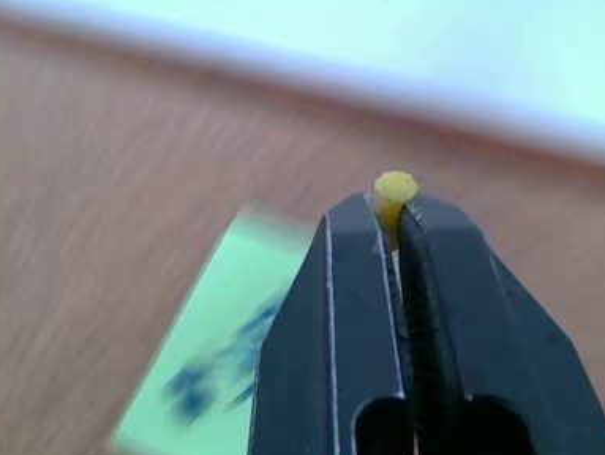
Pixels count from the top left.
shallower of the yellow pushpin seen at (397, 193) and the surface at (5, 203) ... The yellow pushpin seen at (397, 193)
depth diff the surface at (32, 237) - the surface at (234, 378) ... 4 cm
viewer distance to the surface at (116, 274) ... 20 cm
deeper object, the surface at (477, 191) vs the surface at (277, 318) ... The surface at (477, 191)
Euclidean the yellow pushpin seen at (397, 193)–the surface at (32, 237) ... 16 cm
